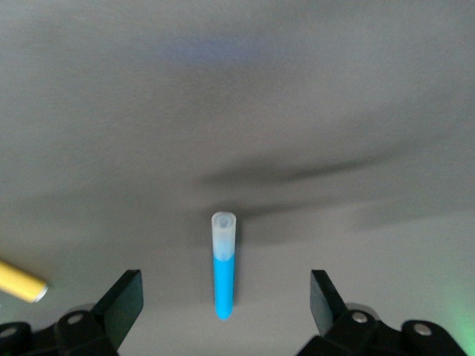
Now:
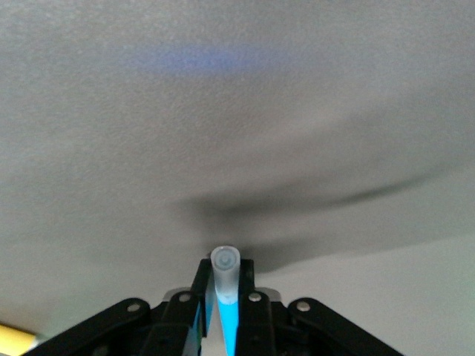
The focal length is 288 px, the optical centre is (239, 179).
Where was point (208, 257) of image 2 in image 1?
[207, 224]
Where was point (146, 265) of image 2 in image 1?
[153, 228]
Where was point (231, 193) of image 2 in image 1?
[232, 168]
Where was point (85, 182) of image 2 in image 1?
[109, 151]
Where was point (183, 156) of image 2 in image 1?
[195, 133]
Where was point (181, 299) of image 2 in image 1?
on the gripper
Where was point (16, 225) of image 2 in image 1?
[44, 185]
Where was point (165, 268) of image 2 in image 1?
[169, 232]
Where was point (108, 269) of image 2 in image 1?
[119, 231]
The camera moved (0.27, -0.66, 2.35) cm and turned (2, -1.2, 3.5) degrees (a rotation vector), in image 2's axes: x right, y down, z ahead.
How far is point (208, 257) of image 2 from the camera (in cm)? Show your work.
In image 1: (207, 224)
Lens distortion: small
Corrected for the turn = (207, 224) rotated by (-2, 1.2, -3.5) degrees = (216, 236)
Disparity in y = 236 − 257 = -21 px
Pixels from centre = 236 − 179 = 57 px
Depth = (focal length × move down − pixels from centre × move ahead) / disparity = (288 × (-0.66) − 57 × 2.35) / (-21) = (-190.08 − 133.95) / (-21) = -324.03 / (-21) = 15.4 cm
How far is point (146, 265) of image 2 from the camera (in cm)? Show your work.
In image 1: (153, 228)
Lens distortion: small
Corrected for the turn = (153, 228) rotated by (-2, 1.2, -3.5) degrees = (162, 243)
Disparity in y = 243 − 265 = -22 px
Pixels from centre = 243 − 179 = 64 px
Depth = (focal length × move down − pixels from centre × move ahead) / disparity = (288 × (-0.66) − 64 × 2.35) / (-22) = (-190.08 − 150.4) / (-22) = -340.48 / (-22) = 15.5 cm
